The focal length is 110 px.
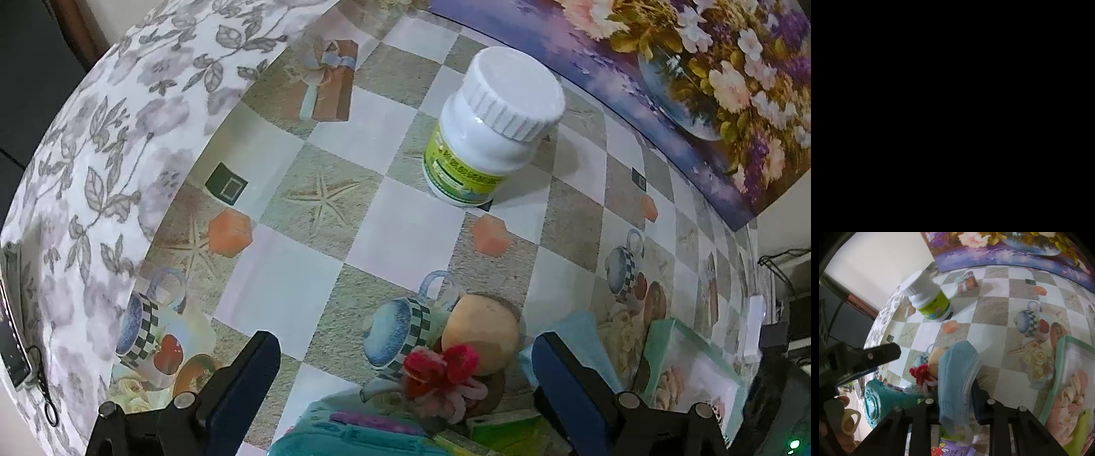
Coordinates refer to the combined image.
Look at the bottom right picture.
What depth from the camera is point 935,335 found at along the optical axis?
202mm

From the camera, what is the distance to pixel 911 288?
12.3 centimetres

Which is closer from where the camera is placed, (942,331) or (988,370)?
(988,370)

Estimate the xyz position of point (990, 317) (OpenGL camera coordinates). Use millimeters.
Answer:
(54, 60, -166)

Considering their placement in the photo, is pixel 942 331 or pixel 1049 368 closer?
pixel 1049 368

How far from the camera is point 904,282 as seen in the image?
134 millimetres

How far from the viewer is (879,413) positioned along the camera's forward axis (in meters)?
0.085

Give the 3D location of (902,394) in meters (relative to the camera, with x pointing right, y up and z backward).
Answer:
(-0.079, -0.058, -0.127)

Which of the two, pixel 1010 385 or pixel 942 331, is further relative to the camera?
pixel 942 331

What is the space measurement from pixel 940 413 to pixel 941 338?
0.471ft

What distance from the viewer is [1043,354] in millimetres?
115

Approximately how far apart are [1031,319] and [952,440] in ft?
0.695

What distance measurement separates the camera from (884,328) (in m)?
0.325

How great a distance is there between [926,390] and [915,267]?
1.827 feet

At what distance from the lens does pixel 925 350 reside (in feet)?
0.654

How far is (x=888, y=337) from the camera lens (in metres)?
0.251

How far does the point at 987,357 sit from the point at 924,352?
119 mm
